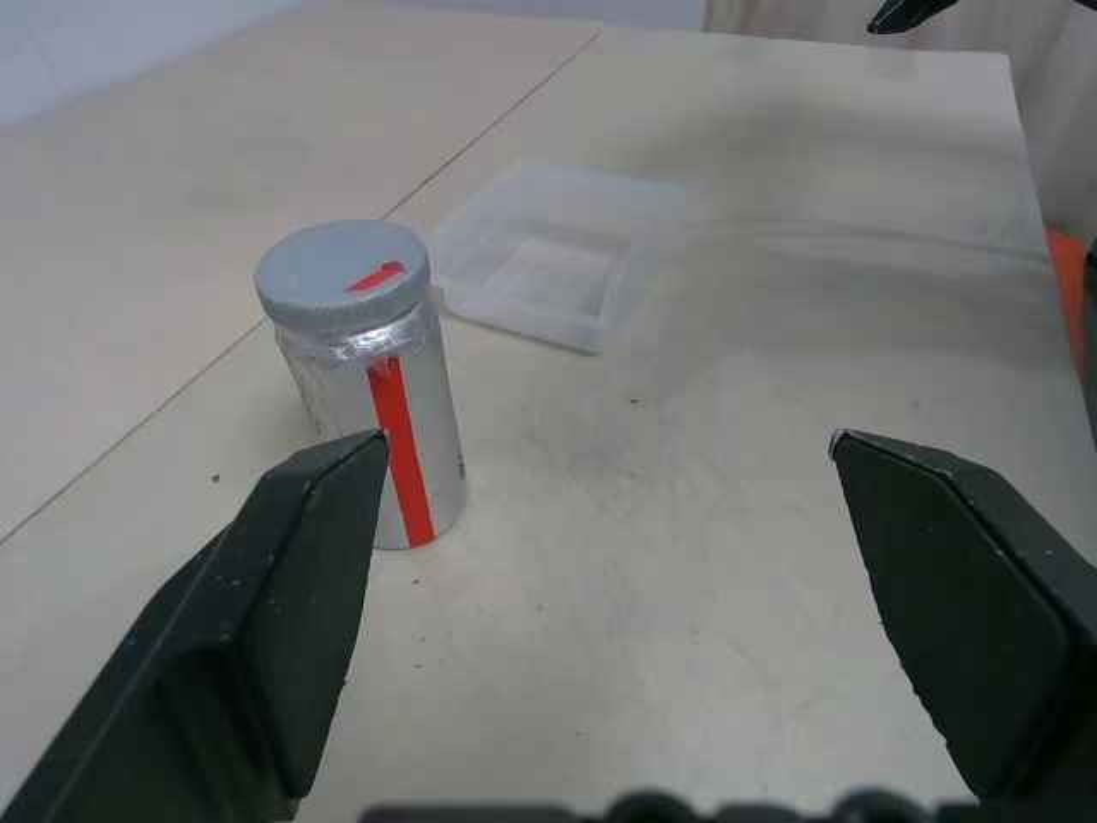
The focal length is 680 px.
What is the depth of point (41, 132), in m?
0.551
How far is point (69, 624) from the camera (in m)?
0.226
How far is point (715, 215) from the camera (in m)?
0.410
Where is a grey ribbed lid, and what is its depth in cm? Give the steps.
Location: (348, 275)
Endpoints: (255, 282), (427, 271)
Apparent span = √((427 − 255)² + (282 − 271)²) = 172 px
Physical span ≈ 4.7 cm
Depth = focal length × physical span / apparent span = 680 × 4.7 / 172 = 18.6 cm
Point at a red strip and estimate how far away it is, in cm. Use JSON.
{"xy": [386, 378], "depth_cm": 19.5}
